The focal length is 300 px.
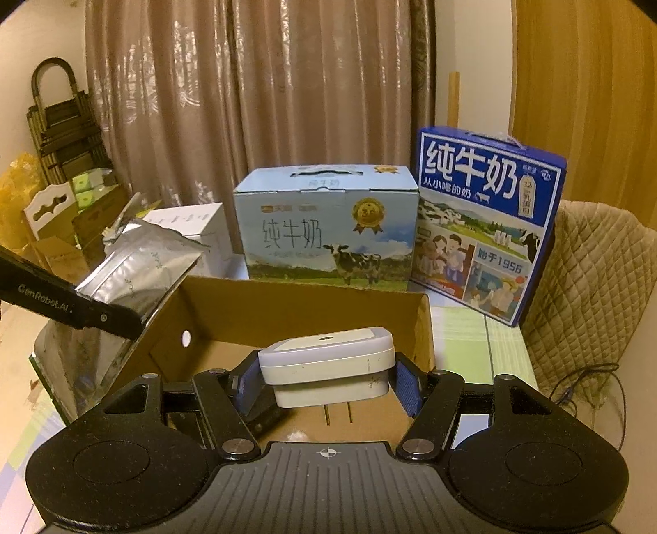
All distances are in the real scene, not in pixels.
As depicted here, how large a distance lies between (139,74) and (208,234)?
139.5cm

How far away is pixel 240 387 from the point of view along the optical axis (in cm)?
10.1

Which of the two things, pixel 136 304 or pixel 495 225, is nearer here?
pixel 136 304

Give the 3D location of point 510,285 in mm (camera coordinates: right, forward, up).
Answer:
(287, 425, -2)

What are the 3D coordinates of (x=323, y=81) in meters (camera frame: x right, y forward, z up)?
(-0.019, 1.127, 0.881)

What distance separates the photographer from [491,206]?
0.390 metres

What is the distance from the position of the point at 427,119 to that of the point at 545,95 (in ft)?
2.699

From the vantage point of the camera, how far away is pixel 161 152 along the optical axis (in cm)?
134.8

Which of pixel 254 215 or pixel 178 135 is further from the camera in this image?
pixel 178 135

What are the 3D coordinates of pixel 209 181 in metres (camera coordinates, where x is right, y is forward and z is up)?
(-0.621, 1.461, 0.535)

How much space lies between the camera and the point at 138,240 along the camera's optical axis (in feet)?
0.677

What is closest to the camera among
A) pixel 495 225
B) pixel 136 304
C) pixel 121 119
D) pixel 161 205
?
pixel 136 304

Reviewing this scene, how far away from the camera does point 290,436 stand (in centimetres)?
33.8

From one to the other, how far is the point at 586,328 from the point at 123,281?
2.697 ft

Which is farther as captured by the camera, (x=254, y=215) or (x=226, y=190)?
(x=226, y=190)

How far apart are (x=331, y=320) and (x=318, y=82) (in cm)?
118.2

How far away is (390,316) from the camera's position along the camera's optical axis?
366mm

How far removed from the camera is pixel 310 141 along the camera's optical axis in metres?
1.283

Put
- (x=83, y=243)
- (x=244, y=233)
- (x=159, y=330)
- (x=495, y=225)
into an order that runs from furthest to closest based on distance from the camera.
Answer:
(x=83, y=243)
(x=244, y=233)
(x=495, y=225)
(x=159, y=330)

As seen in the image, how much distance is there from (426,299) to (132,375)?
35.5cm

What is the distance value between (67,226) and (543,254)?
1383 mm

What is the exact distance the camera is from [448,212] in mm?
447

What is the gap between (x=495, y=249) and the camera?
0.418 metres
